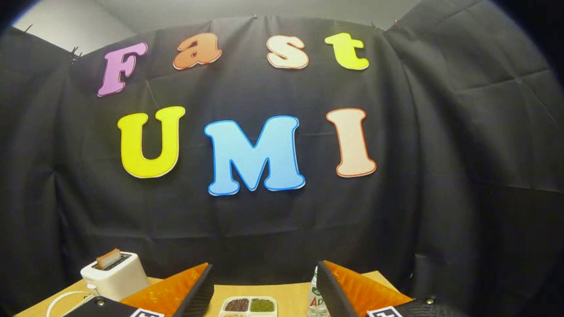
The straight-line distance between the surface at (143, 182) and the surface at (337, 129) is 30 inches.
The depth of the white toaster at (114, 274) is 14 inches.
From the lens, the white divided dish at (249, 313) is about 16 inches away.
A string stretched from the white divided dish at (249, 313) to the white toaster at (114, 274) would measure 15 inches.
